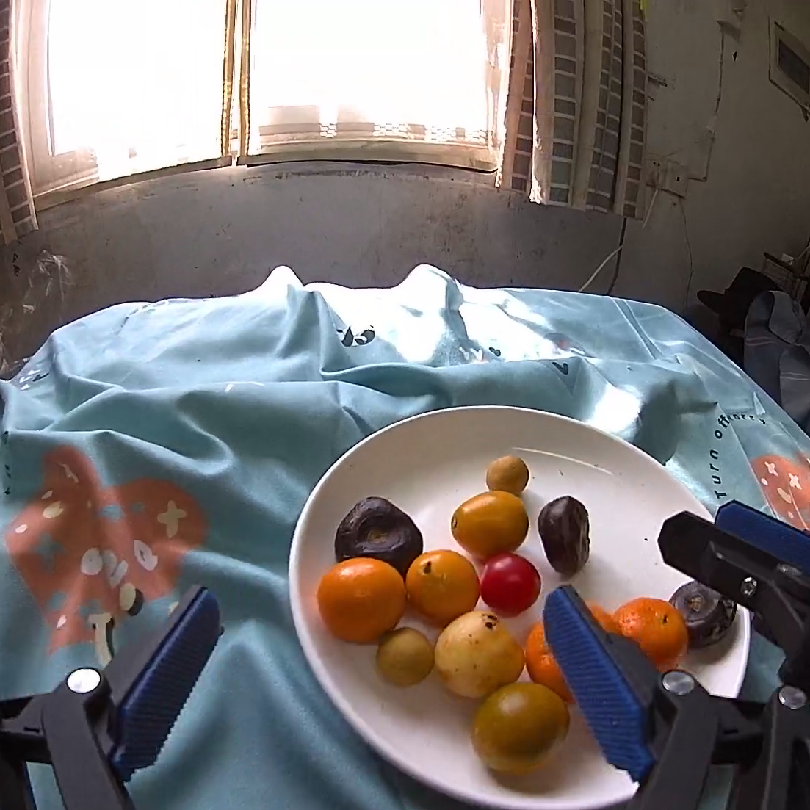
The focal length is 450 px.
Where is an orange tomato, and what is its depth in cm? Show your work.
Position in the image: (361, 594)
Edge pixels: (316, 600), (405, 600)
Span in pixels = 405 - 316 = 89 px
Actual span: about 3.8 cm
Distance = focal length * actual span / span in pixels = 450 * 3.8 / 89 = 19.2 cm
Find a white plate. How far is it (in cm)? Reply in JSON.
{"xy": [426, 461], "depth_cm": 28.4}
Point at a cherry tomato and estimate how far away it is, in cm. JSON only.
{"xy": [512, 584], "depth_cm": 20.4}
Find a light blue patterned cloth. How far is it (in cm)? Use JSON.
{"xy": [157, 451], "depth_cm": 24.0}
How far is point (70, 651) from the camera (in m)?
0.170
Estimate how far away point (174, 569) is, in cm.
22.1
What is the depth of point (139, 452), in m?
0.235
